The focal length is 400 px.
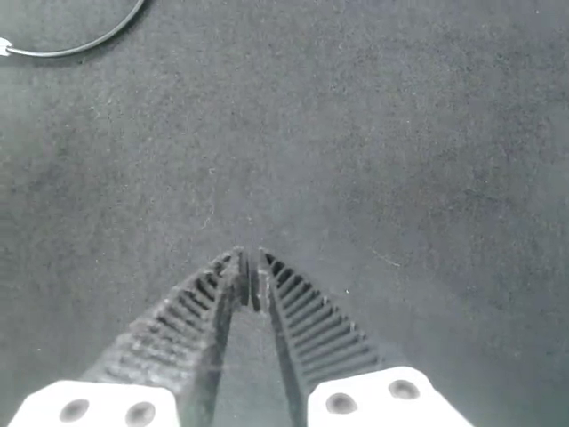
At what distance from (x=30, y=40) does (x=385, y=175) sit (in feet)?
0.628

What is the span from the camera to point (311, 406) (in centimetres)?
7.5

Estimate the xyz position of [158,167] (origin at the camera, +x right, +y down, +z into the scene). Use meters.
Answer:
(-0.060, -0.020, 0.201)

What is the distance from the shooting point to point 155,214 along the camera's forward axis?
200 mm

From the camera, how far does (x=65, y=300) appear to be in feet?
0.649

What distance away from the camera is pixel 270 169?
20.1 centimetres

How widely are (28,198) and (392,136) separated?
0.599ft

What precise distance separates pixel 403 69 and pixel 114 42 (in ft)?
0.479

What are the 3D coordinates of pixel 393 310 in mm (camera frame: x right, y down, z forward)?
(56, 50, 198)

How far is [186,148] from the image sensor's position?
20.2 centimetres

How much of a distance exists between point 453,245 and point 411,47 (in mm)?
101

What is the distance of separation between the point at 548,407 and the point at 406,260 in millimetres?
99

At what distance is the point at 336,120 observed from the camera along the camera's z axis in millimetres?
203

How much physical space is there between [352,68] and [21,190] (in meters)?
0.175

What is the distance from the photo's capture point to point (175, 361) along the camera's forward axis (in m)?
0.087

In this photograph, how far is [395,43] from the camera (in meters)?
0.204

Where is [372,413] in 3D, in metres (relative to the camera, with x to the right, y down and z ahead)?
(0.017, 0.037, 0.074)

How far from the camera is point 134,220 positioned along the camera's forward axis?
200mm
